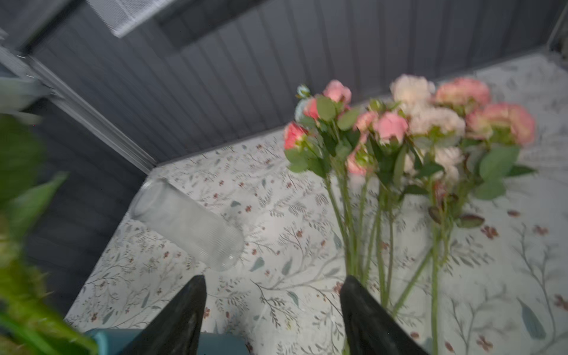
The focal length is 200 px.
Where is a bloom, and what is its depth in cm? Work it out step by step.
Position in the image: (294, 133)
Edges: (284, 148), (299, 126)
Apparent size = √((299 - 284)² + (148 - 126)²) = 27 px
Physical size ≈ 6.3 cm
Distance from the camera = focal length · physical size / apparent size = 200 · 6.3 / 27 = 46.7 cm
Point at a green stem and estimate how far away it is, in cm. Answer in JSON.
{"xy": [405, 293], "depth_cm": 26.0}
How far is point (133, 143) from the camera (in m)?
0.78
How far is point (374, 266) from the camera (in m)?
0.29
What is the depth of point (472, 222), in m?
0.27
